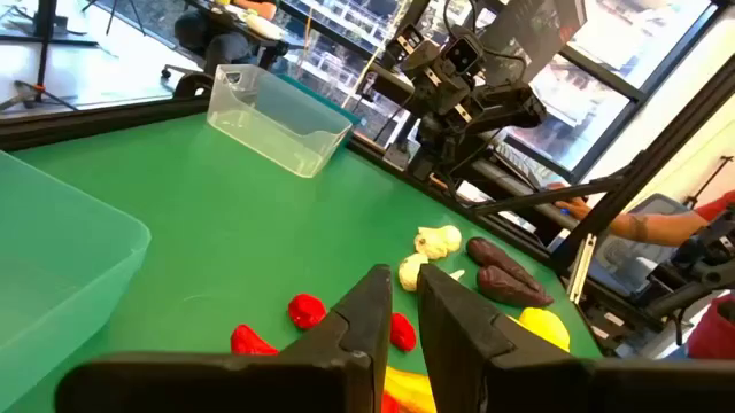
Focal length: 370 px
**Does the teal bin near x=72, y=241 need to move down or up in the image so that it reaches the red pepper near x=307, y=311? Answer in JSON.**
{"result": "down"}

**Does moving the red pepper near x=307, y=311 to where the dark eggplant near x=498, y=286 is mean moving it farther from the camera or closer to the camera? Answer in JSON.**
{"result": "farther"}

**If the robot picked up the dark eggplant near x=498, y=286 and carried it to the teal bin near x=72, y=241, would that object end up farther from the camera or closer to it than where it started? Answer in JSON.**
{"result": "closer"}

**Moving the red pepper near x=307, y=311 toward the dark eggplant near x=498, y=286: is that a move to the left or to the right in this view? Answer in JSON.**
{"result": "right"}

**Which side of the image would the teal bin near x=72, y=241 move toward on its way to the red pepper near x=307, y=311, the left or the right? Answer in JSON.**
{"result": "right"}

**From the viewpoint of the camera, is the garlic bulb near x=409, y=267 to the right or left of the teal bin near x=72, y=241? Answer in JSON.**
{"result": "right"}

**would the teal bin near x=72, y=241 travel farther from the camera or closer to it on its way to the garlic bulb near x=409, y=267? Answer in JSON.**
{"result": "farther"}

